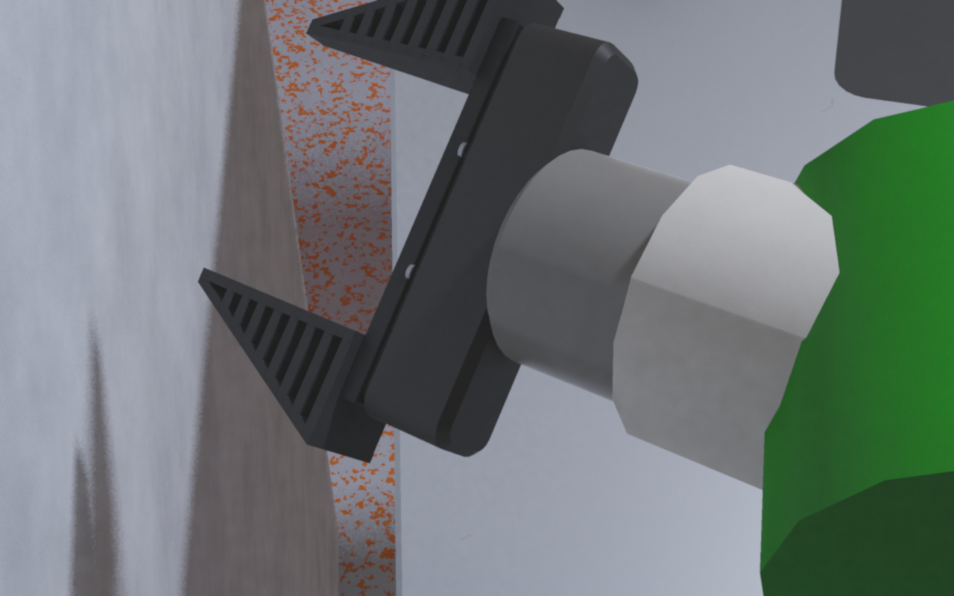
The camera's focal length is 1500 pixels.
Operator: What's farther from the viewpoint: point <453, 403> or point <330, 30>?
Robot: Point <330, 30>
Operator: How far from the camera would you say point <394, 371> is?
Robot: About 37 cm
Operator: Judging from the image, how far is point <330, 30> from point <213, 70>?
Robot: About 36 cm
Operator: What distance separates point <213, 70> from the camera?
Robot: About 76 cm
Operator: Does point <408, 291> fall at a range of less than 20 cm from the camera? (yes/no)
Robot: No
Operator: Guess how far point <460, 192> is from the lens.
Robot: About 38 cm
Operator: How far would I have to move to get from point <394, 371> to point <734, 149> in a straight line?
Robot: About 27 cm
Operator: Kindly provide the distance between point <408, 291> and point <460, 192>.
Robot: About 3 cm
